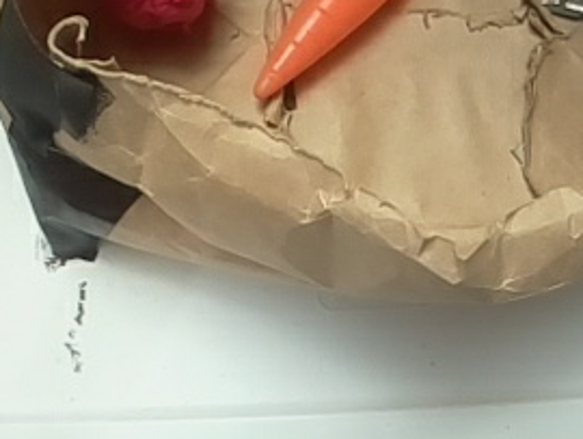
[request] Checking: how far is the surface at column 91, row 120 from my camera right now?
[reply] 18.4 cm
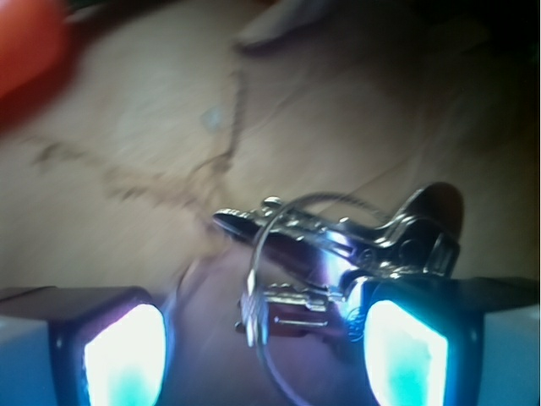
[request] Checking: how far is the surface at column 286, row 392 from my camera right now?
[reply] 6.5 cm
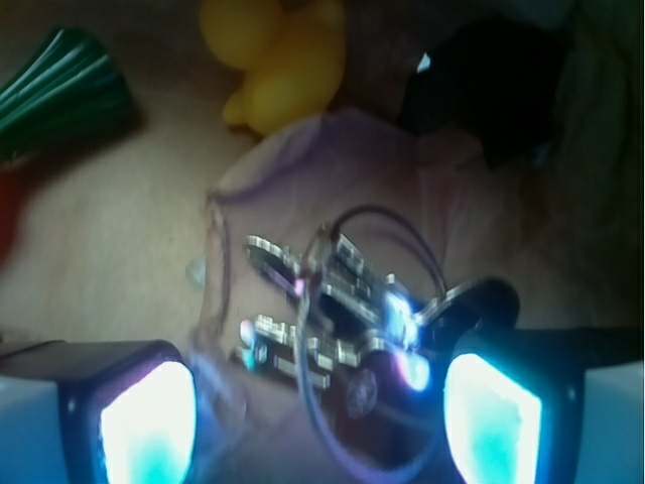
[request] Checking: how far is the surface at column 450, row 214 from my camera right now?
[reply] 8.1 cm
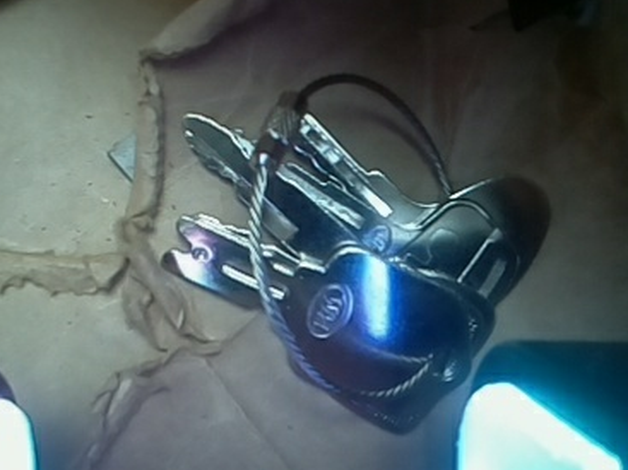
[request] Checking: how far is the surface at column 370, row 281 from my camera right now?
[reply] 9.3 cm
